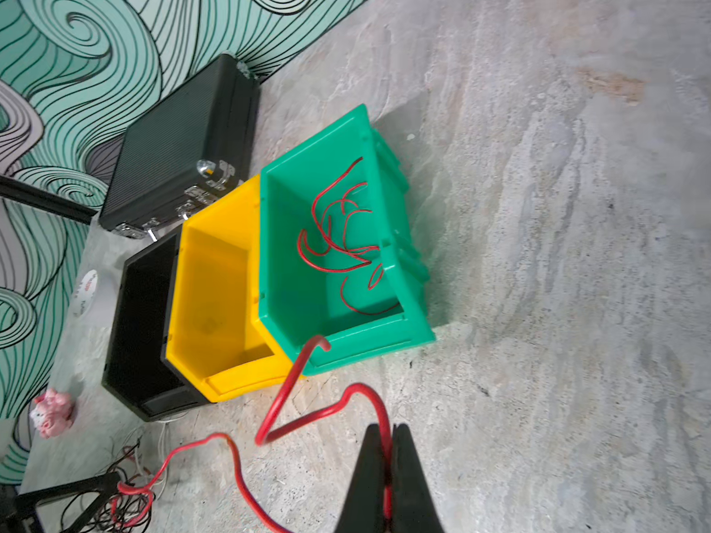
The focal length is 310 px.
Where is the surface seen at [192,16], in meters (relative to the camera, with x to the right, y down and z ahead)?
(-0.240, -0.351, 0.487)

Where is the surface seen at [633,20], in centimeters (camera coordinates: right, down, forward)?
(21.9, -18.2, 22.0)

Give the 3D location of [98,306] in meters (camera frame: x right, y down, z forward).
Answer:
(-0.407, 0.061, 0.541)

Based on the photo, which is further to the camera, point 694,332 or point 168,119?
point 168,119

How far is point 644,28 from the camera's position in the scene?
0.214 m

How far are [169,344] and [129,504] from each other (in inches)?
8.73

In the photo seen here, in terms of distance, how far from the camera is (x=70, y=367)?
0.624m

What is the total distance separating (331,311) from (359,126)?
0.158m

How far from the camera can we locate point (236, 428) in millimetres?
340

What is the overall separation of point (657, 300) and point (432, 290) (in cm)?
14.5

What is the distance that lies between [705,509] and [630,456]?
0.034 m

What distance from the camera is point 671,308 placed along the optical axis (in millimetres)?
165

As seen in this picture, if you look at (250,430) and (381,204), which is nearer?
(381,204)

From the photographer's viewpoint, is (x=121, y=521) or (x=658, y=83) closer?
(x=658, y=83)

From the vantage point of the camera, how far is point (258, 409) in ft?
1.085

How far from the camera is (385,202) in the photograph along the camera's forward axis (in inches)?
8.55

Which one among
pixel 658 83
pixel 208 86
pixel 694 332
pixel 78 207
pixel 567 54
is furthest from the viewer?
pixel 78 207

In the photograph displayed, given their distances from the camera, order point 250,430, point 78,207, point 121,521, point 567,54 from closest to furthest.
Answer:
point 567,54 → point 250,430 → point 121,521 → point 78,207

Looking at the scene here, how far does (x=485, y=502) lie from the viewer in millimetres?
195

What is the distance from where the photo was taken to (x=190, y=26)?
49.8 cm

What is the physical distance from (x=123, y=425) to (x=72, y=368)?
24.6 centimetres

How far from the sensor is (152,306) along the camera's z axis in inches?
16.53

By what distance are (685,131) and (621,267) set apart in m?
0.097
